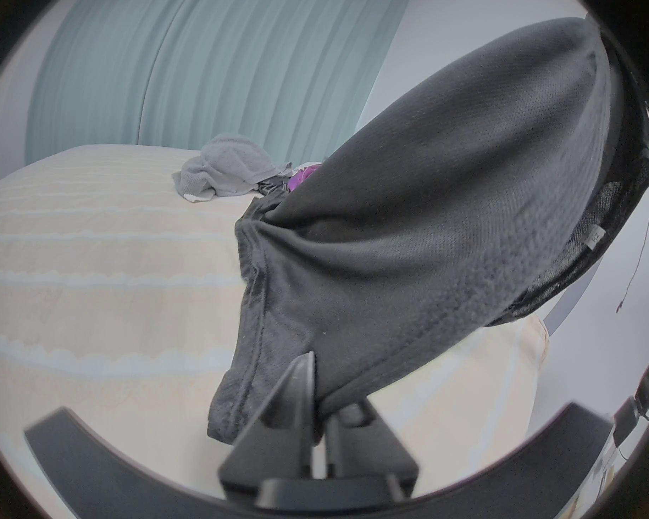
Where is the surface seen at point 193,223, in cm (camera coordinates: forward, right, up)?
(21.0, -17.4, 5.0)

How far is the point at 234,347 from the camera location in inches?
4.16

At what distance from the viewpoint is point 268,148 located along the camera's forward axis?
50.18 inches

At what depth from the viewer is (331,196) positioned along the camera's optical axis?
0.14m

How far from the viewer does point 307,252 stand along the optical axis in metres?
0.15

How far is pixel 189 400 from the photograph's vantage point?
0.07m

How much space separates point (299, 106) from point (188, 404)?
5.511ft

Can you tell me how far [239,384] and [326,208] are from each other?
0.13 meters

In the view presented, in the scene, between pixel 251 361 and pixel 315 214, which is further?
pixel 315 214

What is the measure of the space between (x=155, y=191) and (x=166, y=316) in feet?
0.95

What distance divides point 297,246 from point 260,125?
1.47 m

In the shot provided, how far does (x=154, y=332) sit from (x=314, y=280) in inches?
4.72

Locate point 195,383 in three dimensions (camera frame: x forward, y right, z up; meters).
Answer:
(0.077, -0.073, -0.070)

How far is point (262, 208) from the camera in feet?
0.88

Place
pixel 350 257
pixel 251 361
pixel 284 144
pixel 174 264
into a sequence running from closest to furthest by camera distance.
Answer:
pixel 251 361, pixel 350 257, pixel 174 264, pixel 284 144

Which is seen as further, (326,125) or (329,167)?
(326,125)

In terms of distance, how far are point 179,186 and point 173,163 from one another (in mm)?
370

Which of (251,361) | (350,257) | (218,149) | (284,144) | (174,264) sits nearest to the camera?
(251,361)

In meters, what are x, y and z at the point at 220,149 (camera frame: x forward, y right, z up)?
(0.303, -0.207, 0.223)

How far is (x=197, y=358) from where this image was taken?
0.292 feet

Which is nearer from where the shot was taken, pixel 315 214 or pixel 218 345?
pixel 218 345

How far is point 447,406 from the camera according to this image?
108 mm

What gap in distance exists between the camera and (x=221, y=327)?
4.50 inches
